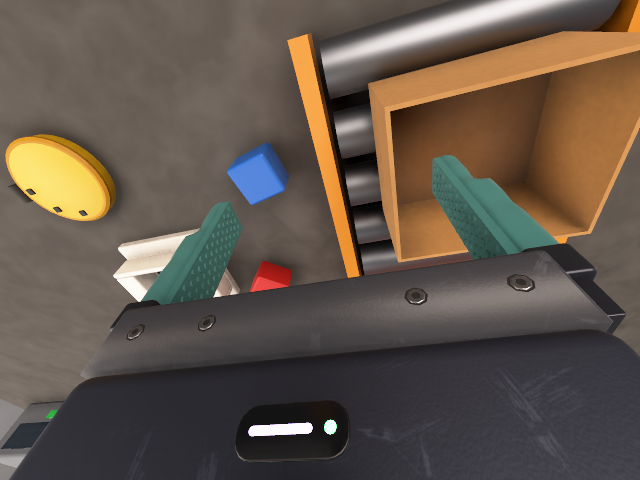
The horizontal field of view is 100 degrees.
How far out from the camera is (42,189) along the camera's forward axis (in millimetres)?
339

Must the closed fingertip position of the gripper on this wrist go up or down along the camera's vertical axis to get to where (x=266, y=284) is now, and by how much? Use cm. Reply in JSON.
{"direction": "down", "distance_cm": 9.2}

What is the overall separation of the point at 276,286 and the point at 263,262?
0.045 metres

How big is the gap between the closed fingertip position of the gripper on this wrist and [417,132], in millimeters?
156

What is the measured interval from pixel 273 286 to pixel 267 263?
0.130ft

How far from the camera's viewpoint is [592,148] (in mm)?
196

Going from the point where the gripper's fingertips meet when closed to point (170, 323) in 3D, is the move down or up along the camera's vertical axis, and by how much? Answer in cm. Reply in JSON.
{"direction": "down", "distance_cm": 4.6}

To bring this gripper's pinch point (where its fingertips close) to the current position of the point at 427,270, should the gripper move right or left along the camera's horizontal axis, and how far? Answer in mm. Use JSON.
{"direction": "right", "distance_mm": 21}

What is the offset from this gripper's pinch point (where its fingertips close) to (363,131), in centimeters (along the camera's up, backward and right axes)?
(8.0, -10.8, 3.7)

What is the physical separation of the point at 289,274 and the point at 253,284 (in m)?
0.058

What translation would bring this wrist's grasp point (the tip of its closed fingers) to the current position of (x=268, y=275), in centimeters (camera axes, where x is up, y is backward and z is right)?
(-7.9, -26.0, -8.3)

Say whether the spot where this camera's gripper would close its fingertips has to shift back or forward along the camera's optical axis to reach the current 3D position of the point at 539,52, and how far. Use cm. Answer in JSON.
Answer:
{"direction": "forward", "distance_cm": 2.4}

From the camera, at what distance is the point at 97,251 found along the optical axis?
432 millimetres

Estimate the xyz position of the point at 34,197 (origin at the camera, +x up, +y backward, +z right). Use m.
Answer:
(0.055, -0.347, -0.368)

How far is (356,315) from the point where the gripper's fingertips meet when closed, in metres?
0.101

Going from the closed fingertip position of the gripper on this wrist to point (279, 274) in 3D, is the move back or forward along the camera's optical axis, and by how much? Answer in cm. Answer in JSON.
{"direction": "forward", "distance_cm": 27.2}

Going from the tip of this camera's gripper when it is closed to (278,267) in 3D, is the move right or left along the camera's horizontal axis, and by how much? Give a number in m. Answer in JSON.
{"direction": "left", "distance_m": 0.071}

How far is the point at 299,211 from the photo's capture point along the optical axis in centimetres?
37.3

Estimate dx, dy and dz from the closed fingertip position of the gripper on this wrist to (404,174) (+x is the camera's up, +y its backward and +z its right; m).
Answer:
(0.044, -0.129, 0.083)

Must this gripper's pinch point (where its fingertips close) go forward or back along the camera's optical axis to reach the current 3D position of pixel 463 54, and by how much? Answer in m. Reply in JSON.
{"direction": "forward", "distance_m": 0.071}
